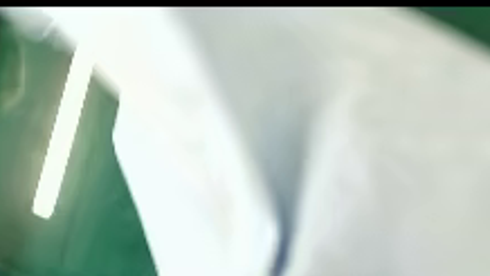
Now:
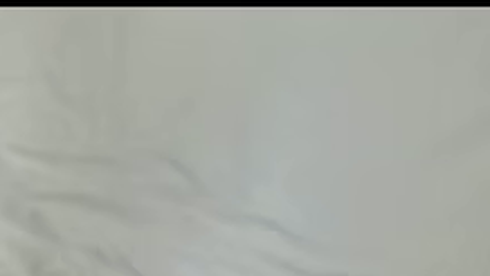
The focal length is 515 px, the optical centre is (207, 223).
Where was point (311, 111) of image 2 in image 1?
out of view
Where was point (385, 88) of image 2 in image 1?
out of view
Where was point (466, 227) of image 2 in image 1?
out of view
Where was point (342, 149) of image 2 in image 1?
out of view
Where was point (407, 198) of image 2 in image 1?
out of view
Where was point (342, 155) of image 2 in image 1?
out of view
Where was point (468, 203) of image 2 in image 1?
out of view
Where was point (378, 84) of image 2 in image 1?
out of view
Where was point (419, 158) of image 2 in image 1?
out of view
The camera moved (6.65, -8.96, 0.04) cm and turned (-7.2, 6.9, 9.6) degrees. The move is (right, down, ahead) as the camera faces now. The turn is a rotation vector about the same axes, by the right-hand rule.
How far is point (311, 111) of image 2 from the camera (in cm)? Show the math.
Same point in image 1: out of view, so can't triangulate
Depth by eye: about 32.6 cm
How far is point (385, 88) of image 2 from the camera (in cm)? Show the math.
Same point in image 1: out of view, so can't triangulate
Depth by eye: about 30.6 cm
